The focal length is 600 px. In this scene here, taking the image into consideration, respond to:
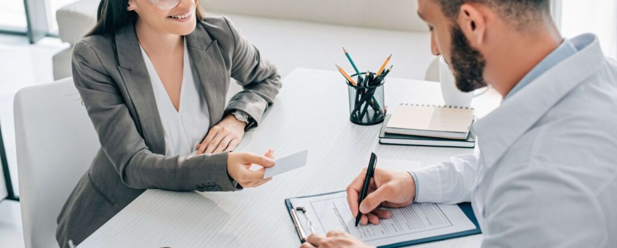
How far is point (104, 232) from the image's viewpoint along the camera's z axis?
109 centimetres

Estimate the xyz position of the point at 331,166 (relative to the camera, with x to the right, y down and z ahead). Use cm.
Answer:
(5, 9, 130)

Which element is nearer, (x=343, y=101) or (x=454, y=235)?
(x=454, y=235)

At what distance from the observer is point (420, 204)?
1162 mm

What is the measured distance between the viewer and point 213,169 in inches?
47.5

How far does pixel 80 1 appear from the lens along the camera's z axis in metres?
2.95

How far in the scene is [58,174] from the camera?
1447mm

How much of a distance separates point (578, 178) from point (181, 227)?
684 millimetres

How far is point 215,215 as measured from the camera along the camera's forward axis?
114cm

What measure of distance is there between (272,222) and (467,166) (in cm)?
40

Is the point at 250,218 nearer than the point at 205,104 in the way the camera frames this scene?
Yes

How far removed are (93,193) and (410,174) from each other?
747mm

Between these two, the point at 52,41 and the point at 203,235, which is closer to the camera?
the point at 203,235

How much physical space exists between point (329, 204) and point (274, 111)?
0.49 m

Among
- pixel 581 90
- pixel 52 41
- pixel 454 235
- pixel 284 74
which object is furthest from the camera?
pixel 52 41

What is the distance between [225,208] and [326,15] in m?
1.85

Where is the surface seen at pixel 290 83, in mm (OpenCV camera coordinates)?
(-54, -119, 1775)

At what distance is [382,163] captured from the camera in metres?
1.30

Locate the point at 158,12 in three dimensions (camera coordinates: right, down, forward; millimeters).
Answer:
(-343, -254, 1377)

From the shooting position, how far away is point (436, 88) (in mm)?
1680

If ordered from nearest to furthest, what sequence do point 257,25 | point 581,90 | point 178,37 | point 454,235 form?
point 581,90
point 454,235
point 178,37
point 257,25

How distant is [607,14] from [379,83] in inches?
59.5

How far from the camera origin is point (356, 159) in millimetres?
1335
